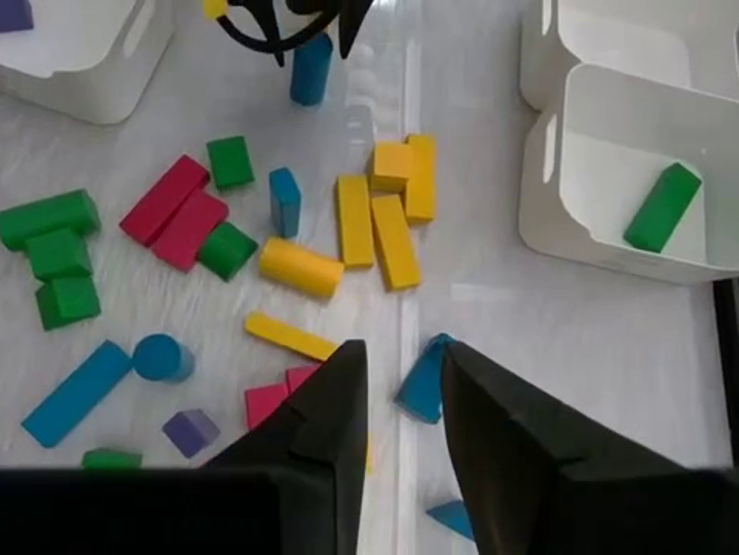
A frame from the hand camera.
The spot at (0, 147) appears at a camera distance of 38 cm.
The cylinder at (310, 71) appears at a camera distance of 39 cm.
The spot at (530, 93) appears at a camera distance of 46 cm.
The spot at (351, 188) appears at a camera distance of 41 cm.
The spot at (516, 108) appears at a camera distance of 47 cm.
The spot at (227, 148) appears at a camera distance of 39 cm.
